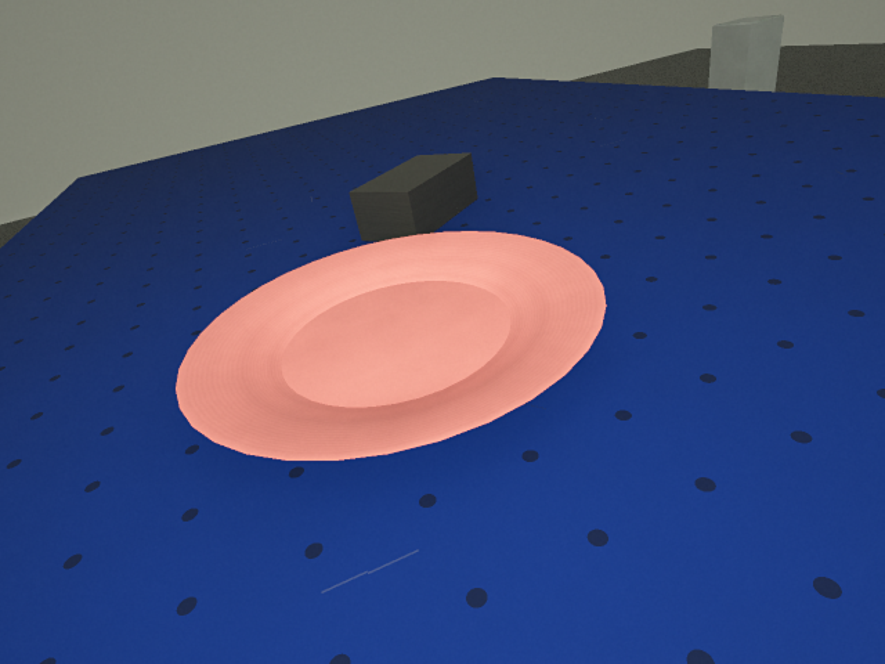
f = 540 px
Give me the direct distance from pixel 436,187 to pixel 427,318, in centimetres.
15.2
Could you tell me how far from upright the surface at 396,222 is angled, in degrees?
0
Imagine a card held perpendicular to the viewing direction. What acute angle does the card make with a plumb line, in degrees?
30
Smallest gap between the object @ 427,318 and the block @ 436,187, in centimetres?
2.8
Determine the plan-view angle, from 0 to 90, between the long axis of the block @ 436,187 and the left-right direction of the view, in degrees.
60
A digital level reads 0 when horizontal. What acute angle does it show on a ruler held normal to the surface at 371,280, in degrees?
69
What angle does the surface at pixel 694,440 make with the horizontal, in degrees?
0
